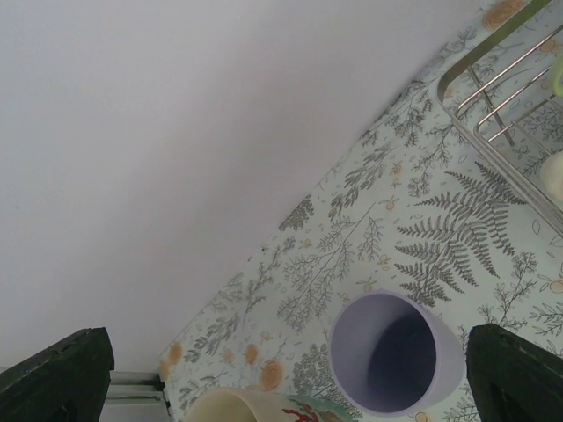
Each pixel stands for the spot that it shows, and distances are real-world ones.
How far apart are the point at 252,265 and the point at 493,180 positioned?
0.291 metres

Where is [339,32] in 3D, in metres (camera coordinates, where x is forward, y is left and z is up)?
(0.356, -0.055, 0.168)

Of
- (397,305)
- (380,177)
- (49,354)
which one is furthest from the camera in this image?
(380,177)

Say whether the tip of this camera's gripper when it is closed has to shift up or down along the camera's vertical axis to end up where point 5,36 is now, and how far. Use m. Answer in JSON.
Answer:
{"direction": "up", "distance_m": 0.148}

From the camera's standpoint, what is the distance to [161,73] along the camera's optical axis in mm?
305

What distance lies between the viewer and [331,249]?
1.396ft

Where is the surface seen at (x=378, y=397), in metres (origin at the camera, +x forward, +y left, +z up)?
(0.260, -0.067, -0.128)

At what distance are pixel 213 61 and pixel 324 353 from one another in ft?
0.975

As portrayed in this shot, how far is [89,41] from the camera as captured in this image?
268 millimetres

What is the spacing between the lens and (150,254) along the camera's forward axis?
42.0cm

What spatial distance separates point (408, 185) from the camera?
0.393 metres

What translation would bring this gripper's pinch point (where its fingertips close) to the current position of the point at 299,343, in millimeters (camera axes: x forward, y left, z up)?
(315, -18, -108)

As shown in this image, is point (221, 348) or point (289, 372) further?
point (221, 348)

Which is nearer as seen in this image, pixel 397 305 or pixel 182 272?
pixel 397 305

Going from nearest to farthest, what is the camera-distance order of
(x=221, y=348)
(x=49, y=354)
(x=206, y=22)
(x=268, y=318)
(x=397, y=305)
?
(x=49, y=354) < (x=397, y=305) < (x=206, y=22) < (x=268, y=318) < (x=221, y=348)

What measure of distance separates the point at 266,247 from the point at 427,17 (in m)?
0.316

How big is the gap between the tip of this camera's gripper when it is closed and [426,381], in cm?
27.1

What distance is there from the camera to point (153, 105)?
0.318 metres

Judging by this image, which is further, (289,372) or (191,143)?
(289,372)

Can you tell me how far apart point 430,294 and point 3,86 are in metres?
0.374

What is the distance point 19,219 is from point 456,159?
404 mm

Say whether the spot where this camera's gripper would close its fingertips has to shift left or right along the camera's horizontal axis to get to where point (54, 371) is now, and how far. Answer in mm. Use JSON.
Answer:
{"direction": "left", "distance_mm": 46}

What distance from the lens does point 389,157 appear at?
0.419m

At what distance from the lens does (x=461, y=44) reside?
412 millimetres

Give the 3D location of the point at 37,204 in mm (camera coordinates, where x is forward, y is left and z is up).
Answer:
(324, 210, 6)

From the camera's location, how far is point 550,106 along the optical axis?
334mm

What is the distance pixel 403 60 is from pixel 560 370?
0.406 meters
